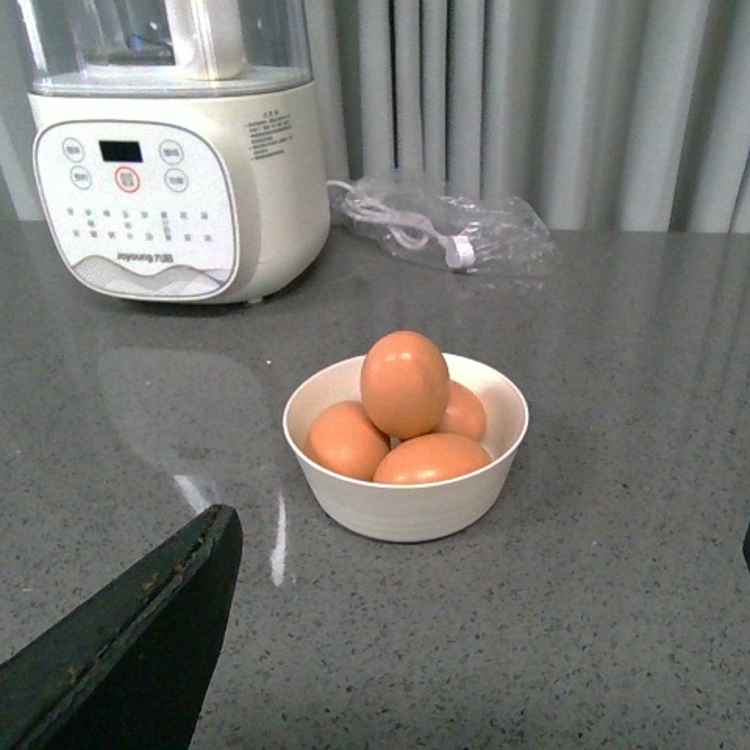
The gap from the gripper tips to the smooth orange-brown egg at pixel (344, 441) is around 8.0 in.
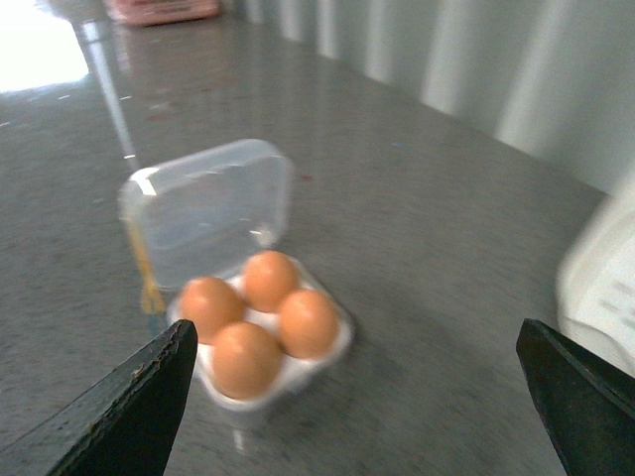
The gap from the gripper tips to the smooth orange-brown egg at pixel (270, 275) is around 6.7 in.
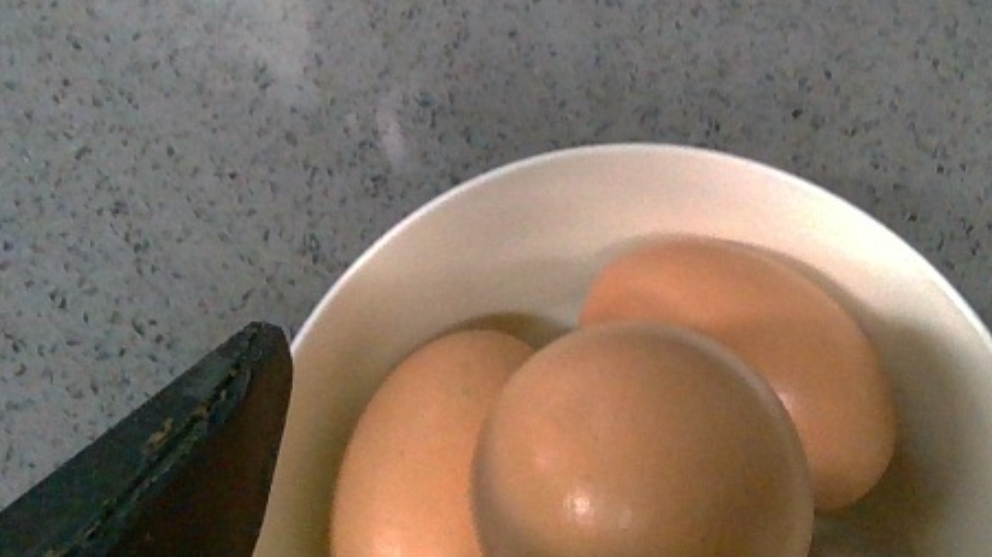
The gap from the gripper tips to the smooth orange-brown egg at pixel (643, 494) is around 0.7 in.
